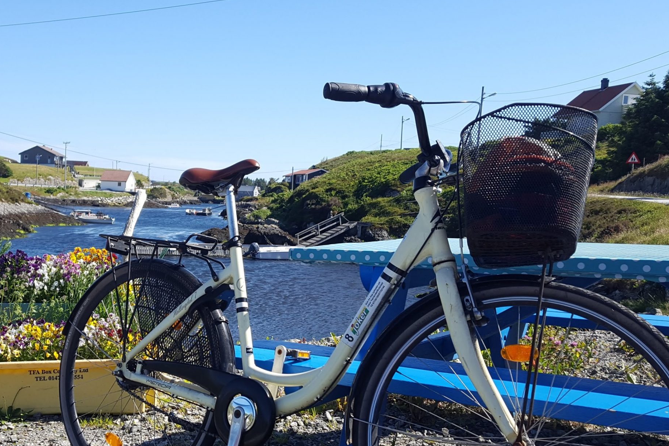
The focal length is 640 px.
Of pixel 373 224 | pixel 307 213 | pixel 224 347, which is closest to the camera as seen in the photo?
pixel 224 347

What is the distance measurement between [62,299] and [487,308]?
3642 millimetres

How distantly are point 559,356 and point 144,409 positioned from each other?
258 centimetres

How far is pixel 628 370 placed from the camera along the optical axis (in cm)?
309

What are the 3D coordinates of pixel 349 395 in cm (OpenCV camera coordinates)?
(5, 60, 222)

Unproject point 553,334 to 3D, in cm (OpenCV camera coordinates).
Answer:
(149, 76, 449)

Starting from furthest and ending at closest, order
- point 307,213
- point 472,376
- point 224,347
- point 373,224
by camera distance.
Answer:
point 307,213 → point 373,224 → point 224,347 → point 472,376

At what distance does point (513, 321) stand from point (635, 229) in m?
18.2

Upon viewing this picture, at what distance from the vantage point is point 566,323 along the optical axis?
2.75 meters

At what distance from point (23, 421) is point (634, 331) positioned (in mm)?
3268

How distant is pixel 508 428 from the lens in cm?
195

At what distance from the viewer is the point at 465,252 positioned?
2994mm

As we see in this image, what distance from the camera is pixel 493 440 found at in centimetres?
216

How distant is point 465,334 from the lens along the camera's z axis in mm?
1999

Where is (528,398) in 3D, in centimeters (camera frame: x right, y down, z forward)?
(65, 59, 220)

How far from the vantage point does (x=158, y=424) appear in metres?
3.39

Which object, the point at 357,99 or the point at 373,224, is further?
the point at 373,224

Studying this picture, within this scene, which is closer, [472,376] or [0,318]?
[472,376]

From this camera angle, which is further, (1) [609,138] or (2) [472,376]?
(1) [609,138]

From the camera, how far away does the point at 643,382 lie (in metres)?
3.95

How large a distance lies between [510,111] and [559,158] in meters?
0.19

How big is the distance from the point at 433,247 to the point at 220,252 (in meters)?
1.07

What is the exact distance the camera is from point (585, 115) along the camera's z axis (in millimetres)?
1819
